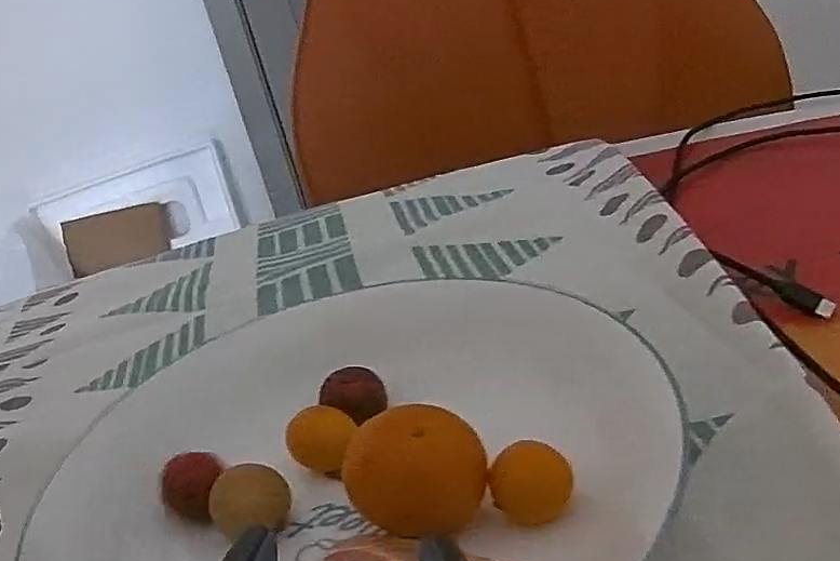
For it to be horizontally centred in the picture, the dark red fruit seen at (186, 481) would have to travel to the right.
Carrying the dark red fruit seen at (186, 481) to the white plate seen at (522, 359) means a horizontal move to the right in the frame.
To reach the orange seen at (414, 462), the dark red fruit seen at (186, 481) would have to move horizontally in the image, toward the right.
